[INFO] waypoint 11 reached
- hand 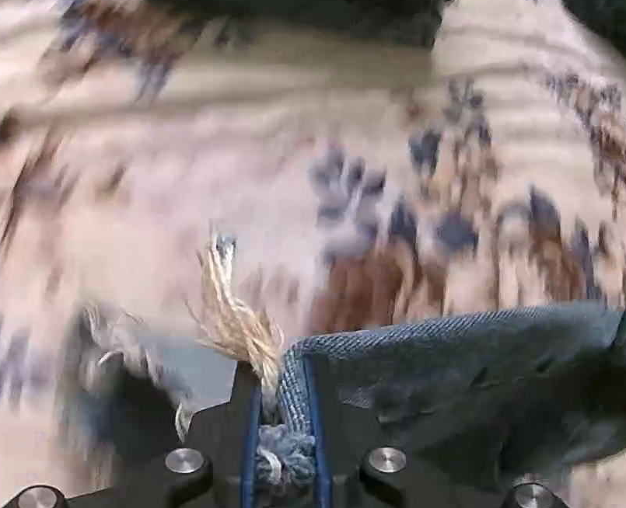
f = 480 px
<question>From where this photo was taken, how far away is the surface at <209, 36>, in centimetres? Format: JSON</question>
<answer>{"estimate_cm": 38.7}</answer>
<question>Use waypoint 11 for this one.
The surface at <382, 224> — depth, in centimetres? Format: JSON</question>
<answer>{"estimate_cm": 38.9}</answer>
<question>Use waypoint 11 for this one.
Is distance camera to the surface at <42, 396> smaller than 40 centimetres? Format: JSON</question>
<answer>{"estimate": true}</answer>
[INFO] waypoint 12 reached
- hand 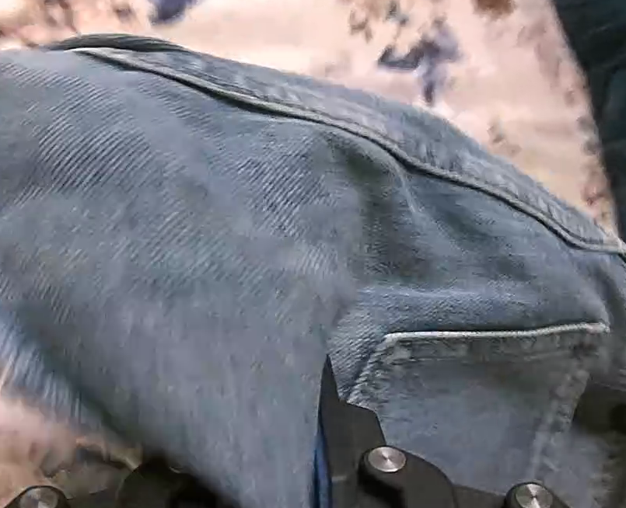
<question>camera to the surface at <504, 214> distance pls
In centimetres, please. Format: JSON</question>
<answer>{"estimate_cm": 15.9}</answer>
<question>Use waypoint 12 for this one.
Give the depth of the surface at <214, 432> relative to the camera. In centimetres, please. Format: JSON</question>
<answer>{"estimate_cm": 8.0}</answer>
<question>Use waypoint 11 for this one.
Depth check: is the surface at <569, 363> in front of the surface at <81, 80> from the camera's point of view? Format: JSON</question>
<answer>{"estimate": true}</answer>
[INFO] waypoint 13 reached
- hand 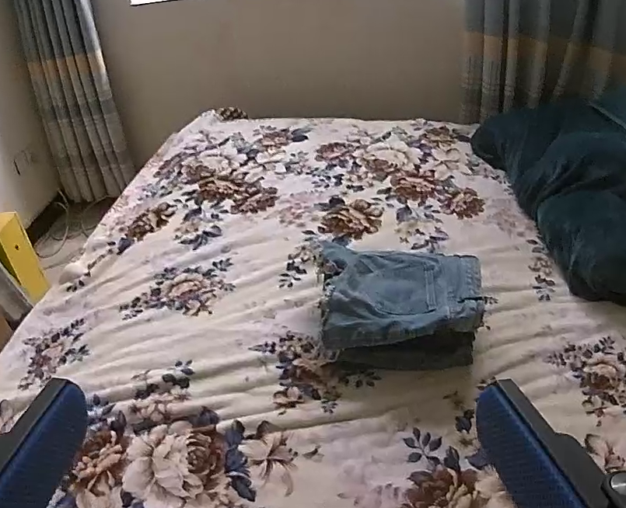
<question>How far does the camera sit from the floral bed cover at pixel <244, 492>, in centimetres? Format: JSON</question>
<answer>{"estimate_cm": 68.6}</answer>
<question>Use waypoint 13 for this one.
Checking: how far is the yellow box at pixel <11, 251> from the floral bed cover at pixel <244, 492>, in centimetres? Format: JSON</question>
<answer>{"estimate_cm": 144.4}</answer>
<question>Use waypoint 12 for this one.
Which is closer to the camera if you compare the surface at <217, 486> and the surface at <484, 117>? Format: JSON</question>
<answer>{"estimate": "surface at <217, 486>"}</answer>
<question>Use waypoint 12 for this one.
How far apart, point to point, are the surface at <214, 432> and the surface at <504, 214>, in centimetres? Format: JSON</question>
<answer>{"estimate_cm": 12.5}</answer>
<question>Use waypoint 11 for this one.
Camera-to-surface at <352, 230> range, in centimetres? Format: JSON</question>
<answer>{"estimate_cm": 37.8}</answer>
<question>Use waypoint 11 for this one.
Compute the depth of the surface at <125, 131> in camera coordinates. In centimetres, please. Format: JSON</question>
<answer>{"estimate_cm": 34.0}</answer>
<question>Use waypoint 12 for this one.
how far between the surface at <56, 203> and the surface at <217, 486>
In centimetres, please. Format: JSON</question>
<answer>{"estimate_cm": 6.0}</answer>
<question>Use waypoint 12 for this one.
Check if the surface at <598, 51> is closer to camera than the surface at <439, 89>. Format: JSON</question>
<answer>{"estimate": false}</answer>
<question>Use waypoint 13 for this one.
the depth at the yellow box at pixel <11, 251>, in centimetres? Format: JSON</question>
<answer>{"estimate_cm": 158.8}</answer>
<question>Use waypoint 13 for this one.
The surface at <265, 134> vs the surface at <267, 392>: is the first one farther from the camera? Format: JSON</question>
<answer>{"estimate": true}</answer>
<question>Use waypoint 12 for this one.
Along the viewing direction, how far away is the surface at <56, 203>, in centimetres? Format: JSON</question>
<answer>{"estimate_cm": 8.1}</answer>
